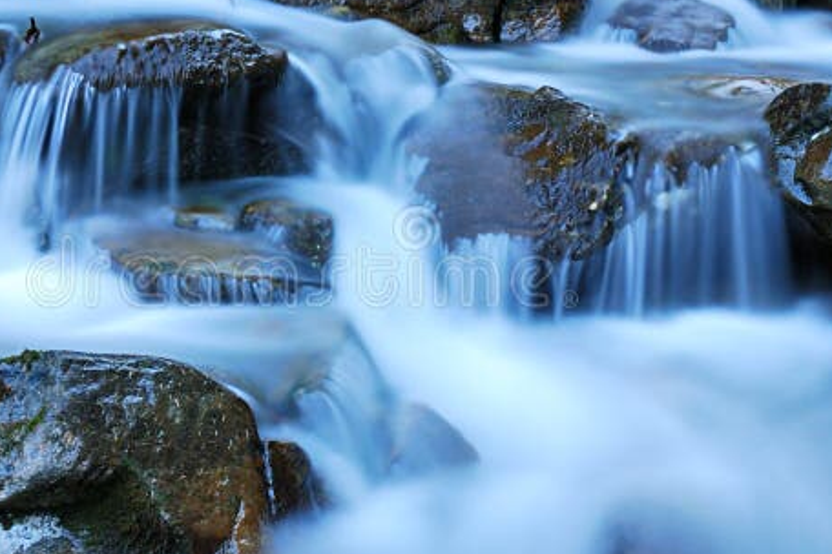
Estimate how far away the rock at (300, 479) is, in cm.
336.5
